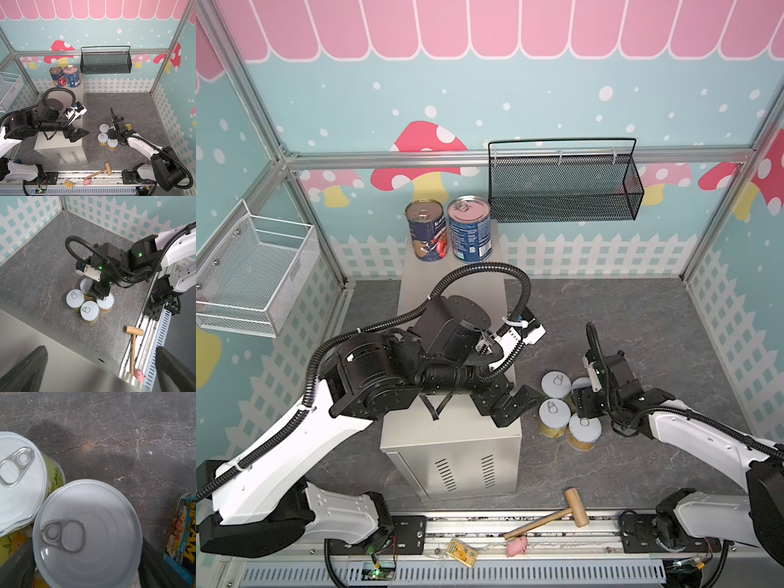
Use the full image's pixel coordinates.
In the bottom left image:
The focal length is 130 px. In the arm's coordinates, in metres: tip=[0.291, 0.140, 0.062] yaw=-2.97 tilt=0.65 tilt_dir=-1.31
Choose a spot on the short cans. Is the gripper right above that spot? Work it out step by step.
Short cans: at (87, 522)
Where the gripper would land: (84, 546)
Gap right in the picture ≈ 0.003 m
Gap up in the picture ≈ 0.019 m
Picture right, in the arm's axes = (cos(yaw), sin(yaw)) = (cos(-2.97), sin(-2.97)) = (-0.985, -0.171)
Picture up, in the arm's axes = (-sin(yaw), cos(yaw)) = (0.171, -0.985)
Move = gap right · picture right + gap up · picture up = 0.003 · (-0.985, -0.171) + 0.019 · (0.171, -0.985) = (0.000, -0.019) m
Goal = tip + move = (0.291, 0.140) + (0.000, -0.019) = (0.291, 0.121) m
Length of the move = √(0.000² + (-0.019)²) = 0.019 m
Lined up (within 0.02 m)? 0.019 < 0.02, so yes
